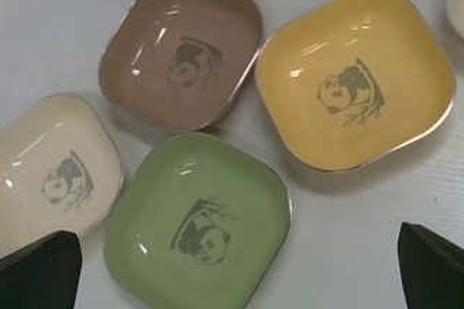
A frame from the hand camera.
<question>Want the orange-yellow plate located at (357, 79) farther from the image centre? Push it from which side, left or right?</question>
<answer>left</answer>
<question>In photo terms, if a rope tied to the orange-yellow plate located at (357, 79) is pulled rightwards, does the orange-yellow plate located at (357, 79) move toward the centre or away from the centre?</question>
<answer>away from the centre</answer>
